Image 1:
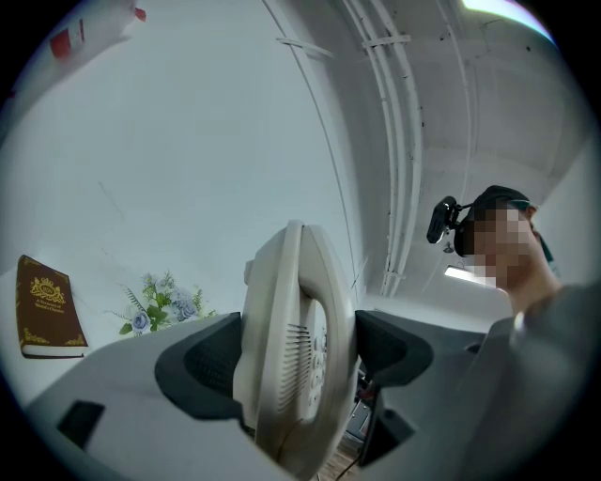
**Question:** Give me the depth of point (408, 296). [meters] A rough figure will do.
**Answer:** Depth: 2.5 m.

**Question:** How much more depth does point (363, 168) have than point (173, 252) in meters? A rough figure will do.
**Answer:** About 1.2 m further away.

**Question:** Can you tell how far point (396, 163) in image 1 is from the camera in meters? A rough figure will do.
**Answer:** Somewhere near 1.2 m.

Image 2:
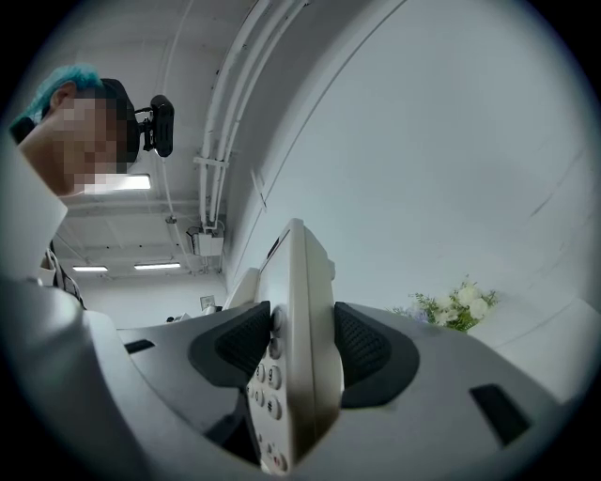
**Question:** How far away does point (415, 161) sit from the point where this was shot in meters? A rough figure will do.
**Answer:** Close to 0.4 m.

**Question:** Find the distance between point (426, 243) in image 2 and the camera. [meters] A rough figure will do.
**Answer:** The camera is 0.4 m from point (426, 243) in image 2.

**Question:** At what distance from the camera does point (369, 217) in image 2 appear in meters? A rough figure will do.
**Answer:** I'd estimate 0.5 m.

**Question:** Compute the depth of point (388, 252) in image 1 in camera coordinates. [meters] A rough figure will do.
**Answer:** The depth is 1.9 m.

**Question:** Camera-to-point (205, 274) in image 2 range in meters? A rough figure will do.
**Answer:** 4.3 m or so.

